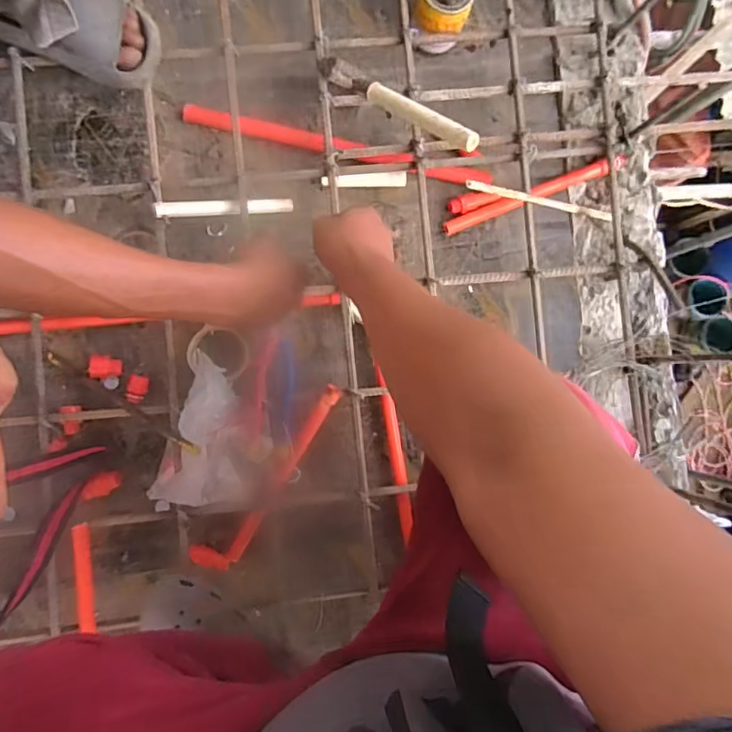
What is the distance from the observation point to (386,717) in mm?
328

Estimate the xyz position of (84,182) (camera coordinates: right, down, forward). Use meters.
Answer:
(-0.442, -0.289, 0.811)

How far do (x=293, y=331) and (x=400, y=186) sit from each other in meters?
0.289

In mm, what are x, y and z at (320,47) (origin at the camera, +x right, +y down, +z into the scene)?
(-67, -472, 768)

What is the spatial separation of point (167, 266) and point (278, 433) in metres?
0.380

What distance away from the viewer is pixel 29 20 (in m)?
0.516

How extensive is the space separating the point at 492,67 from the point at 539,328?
0.464 meters

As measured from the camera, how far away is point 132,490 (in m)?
0.799

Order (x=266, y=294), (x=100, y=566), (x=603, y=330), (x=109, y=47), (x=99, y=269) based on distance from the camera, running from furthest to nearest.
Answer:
1. (x=603, y=330)
2. (x=100, y=566)
3. (x=109, y=47)
4. (x=266, y=294)
5. (x=99, y=269)

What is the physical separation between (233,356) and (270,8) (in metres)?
0.572

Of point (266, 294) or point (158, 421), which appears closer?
point (266, 294)

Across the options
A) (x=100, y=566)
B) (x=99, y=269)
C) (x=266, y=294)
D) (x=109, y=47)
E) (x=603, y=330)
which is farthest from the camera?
(x=603, y=330)

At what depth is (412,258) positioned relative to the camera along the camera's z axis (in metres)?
0.877

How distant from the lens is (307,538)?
0.832 metres

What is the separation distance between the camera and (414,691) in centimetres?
34.5

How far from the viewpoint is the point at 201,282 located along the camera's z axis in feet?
1.541

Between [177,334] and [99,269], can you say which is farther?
[177,334]

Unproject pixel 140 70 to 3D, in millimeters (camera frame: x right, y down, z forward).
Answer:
(-322, -422, 736)

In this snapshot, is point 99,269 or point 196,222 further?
point 196,222

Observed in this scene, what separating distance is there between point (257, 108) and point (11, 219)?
58.5 centimetres

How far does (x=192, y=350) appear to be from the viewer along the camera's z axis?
2.598 feet

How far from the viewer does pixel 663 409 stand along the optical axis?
89.4 centimetres

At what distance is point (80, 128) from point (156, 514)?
2.003 ft
